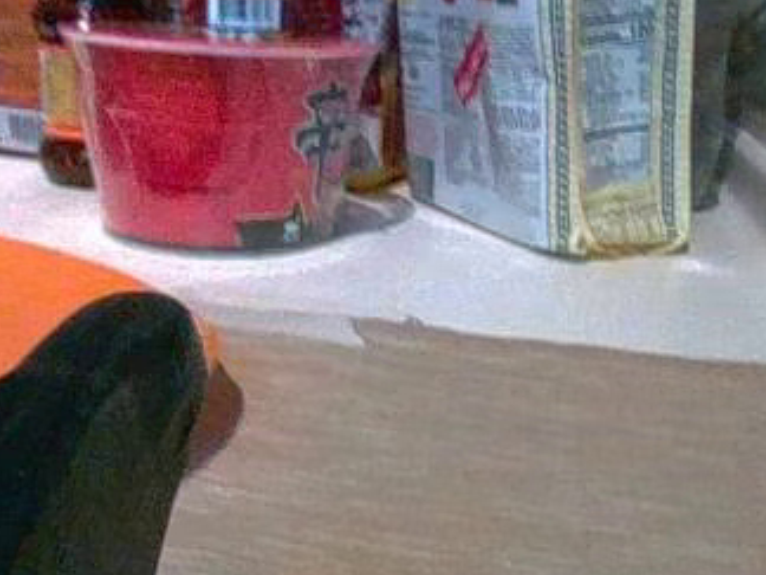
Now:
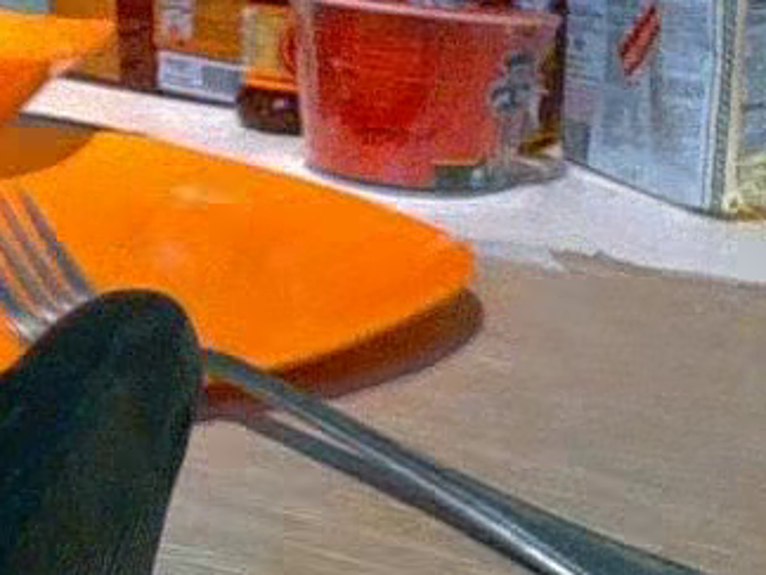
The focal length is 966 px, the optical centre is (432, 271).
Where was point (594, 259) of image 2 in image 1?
[403, 326]
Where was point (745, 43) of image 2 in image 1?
[580, 65]
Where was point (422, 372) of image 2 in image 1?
hidden
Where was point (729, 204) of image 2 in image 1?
[576, 244]
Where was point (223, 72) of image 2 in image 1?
[31, 120]
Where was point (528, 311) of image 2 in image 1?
[295, 409]
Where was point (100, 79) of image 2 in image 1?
out of view
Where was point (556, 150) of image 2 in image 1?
[404, 188]
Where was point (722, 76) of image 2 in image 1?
[556, 103]
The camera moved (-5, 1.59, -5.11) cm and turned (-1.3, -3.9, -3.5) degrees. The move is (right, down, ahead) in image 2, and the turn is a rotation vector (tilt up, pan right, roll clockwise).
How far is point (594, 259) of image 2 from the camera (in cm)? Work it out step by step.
In image 1: (403, 326)
Lens distortion: small
Without the rotation = (403, 326) rotated by (1.3, 3.9, 3.5) degrees = (466, 304)
Disparity in x = 466 - 594 = -128 px
Pixels from centre = 466 - 432 = 34 px
Depth = (focal length * move right - pixels from centre * move ahead) / disparity = (966 * (-5) - 34 * (-5.11)) / (-128) = (-4830 - (-173.74)) / (-128) = -4656.26 / (-128) = 36.4 cm
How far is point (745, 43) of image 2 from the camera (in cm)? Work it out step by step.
In image 1: (580, 65)
Lens distortion: small
Without the rotation = (580, 65) rotated by (1.3, 3.9, 3.5) degrees = (662, 51)
Disparity in x = 662 - 745 = -83 px
Pixels from centre = 662 - 432 = 230 px
Depth = (focal length * move right - pixels from centre * move ahead) / disparity = (966 * (-5) - 230 * (-5.11)) / (-83) = (-4830 - (-1175.3)) / (-83) = -3654.7 / (-83) = 44.0 cm
